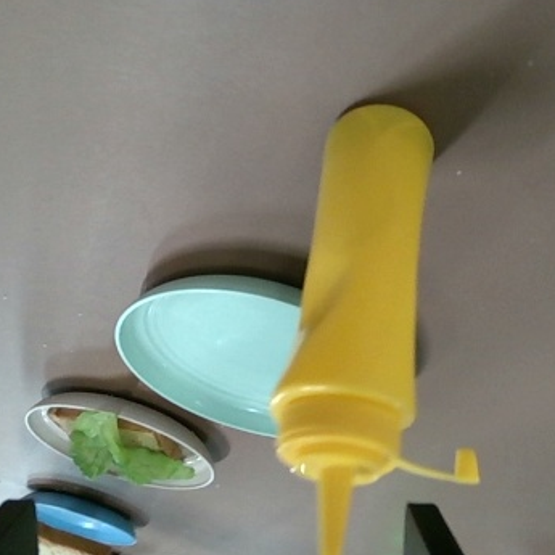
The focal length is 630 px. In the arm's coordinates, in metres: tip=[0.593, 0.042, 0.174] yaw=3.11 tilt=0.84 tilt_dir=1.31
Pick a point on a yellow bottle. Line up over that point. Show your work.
Yellow bottle: pixel (341, 404)
Where the gripper would land: (333, 127)
Error right in the image: about 0.024 m
Error up in the image: about 0.003 m
Image right, in the arm's axes = (cos(yaw), sin(yaw)) = (cos(3.11), sin(3.11)) = (-1.000, 0.032)
Image up, in the arm's axes = (-sin(yaw), cos(yaw)) = (-0.032, -1.000)
Move = error right * image right + error up * image up = 0.024 * (-1.000, 0.032) + 0.003 * (-0.032, -1.000) = (-0.024, -0.002) m
New position = tip + move = (0.593, 0.042) + (-0.024, -0.002) = (0.569, 0.040) m
Distance to move = sqrt((-0.024)^2 + (-0.002)^2) = 0.024 m
Lined up already (within 0.02 m)? 0.024 >= 0.02, so no
